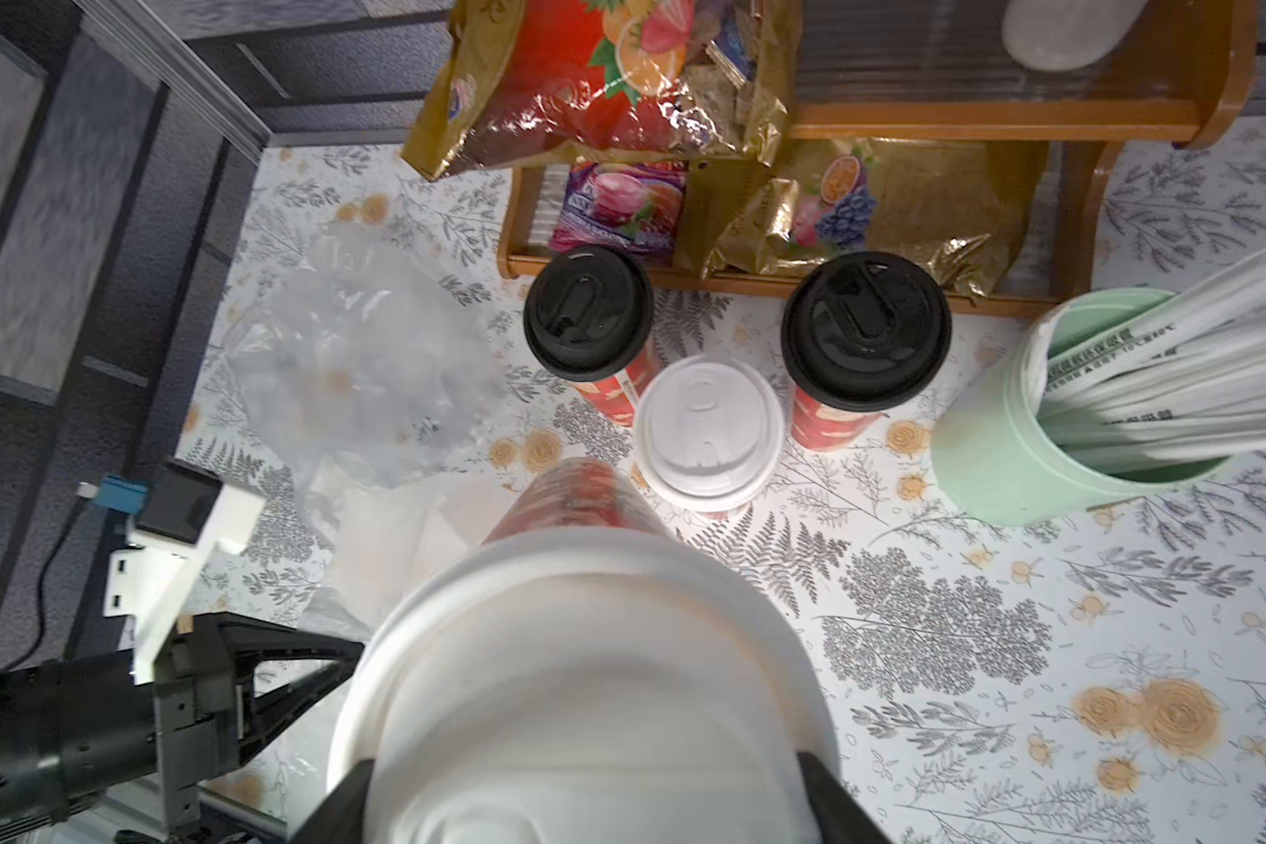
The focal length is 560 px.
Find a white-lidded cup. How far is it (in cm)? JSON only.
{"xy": [712, 417], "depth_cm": 32.3}
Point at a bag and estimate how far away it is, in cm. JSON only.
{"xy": [601, 66], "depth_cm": 35.1}
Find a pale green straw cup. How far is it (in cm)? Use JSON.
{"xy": [1004, 473], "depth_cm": 35.9}
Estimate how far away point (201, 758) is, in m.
0.25
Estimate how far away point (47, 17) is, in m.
0.56
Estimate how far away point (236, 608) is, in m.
0.60
